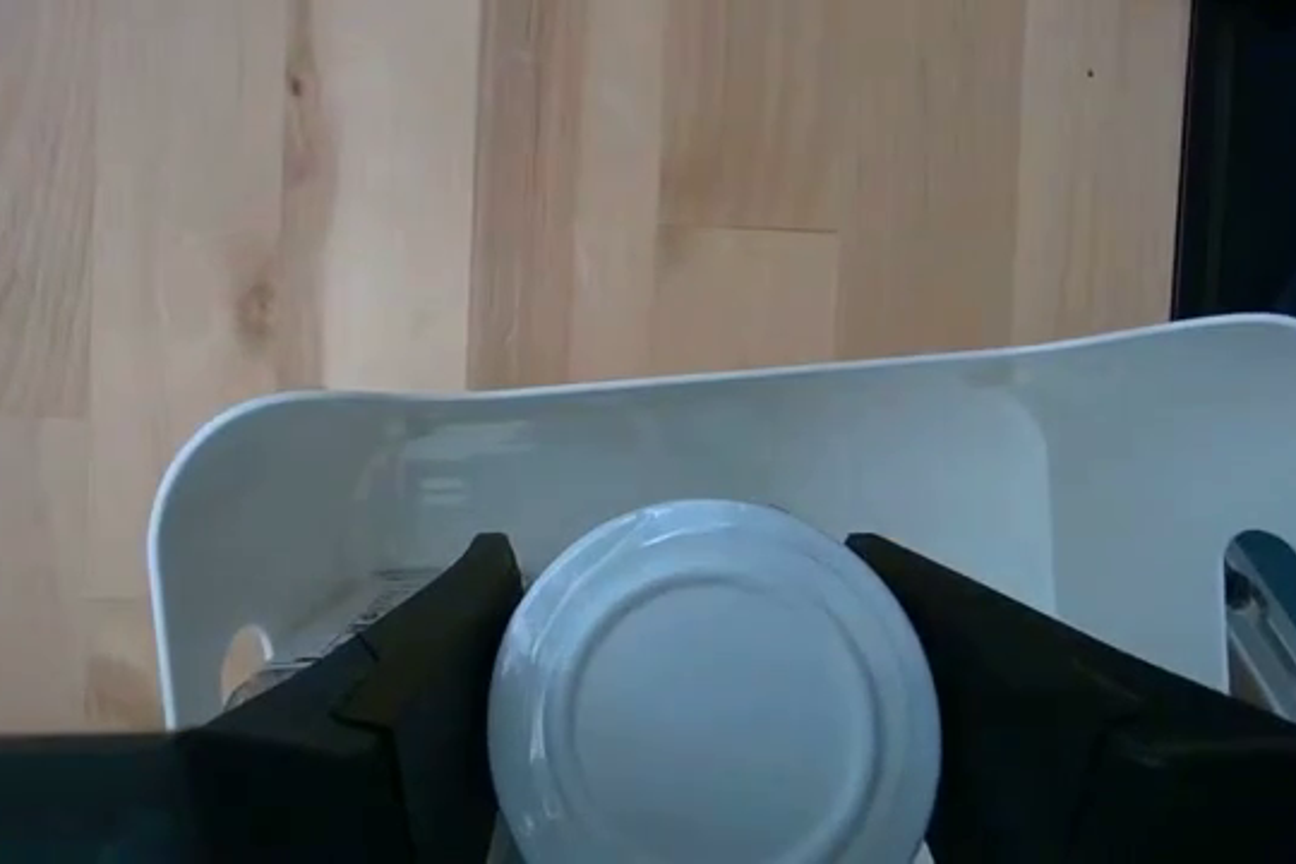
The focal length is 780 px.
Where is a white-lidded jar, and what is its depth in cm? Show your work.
Location: (716, 699)
Opposite edges: (493, 681), (932, 681)
Size in pixels = 932 − 493 = 439 px
Real size ≈ 4.2 cm
Distance from the camera = focal length × real size / size in pixels = 780 × 4.2 / 439 = 7.5 cm
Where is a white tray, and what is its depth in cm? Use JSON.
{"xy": [622, 418], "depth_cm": 19.7}
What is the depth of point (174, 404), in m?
0.191
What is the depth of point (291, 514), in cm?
15.8
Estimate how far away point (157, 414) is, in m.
0.191
